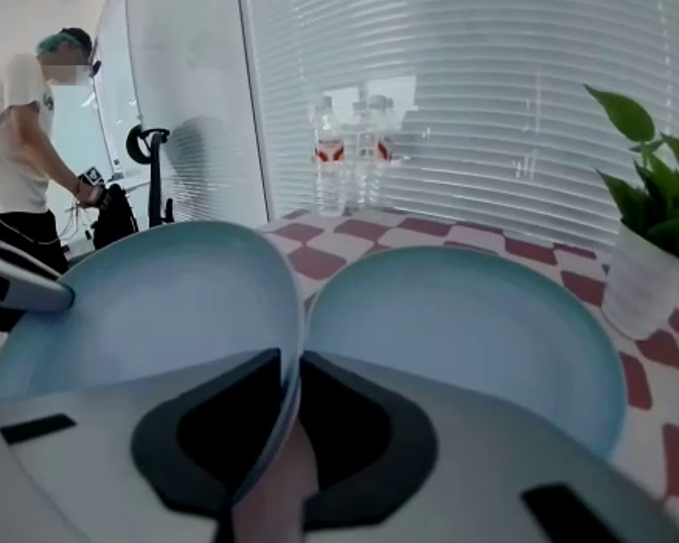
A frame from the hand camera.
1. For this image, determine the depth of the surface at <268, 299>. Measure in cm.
14.8 cm
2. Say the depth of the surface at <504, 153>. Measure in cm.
35.0 cm
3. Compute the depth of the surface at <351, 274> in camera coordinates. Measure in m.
0.225 m
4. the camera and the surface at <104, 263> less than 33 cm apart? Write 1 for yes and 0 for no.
1
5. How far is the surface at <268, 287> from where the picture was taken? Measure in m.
0.149 m
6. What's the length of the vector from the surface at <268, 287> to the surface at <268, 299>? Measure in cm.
0.8 cm
